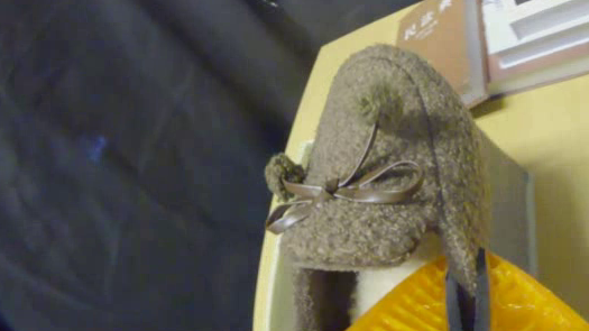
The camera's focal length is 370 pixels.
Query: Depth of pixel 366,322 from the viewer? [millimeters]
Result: about 105 millimeters
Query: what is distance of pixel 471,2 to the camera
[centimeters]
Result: about 45.7 centimeters
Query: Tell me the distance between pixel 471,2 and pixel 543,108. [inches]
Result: about 9.3 inches
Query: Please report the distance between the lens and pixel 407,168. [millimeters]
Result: about 140 millimeters
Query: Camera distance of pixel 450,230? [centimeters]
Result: about 12.6 centimeters
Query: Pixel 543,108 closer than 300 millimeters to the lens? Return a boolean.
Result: false
